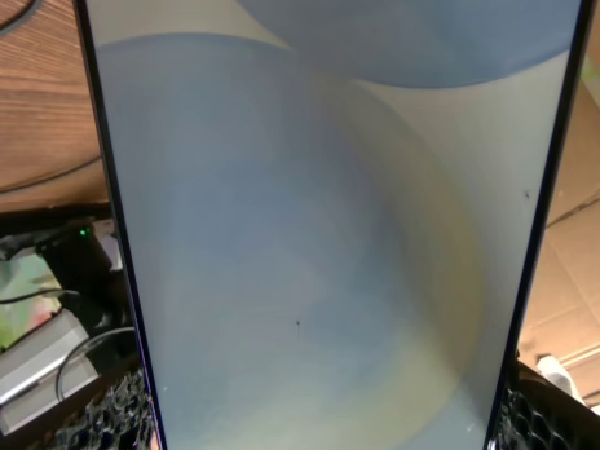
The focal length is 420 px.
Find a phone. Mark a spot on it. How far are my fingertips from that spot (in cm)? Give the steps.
Where the fingertips would meet: at (328, 377), depth ~ 9.5 cm
Phone: at (332, 126), depth ~ 6.9 cm
Forward = object depth - fingertip depth = 6.9 - 9.5 = -2.6 cm
Right of the fingertips ~ 0.1 cm
Down from the fingertips ~ -5.1 cm
Total distance = sqrt(forward**2 + right**2 + down**2) = sqrt((-2.6)**2 + 0.1**2 + (-5.1)**2) = 5.7 cm
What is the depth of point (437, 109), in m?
0.068
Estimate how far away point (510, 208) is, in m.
0.074
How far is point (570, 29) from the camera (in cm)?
6.3
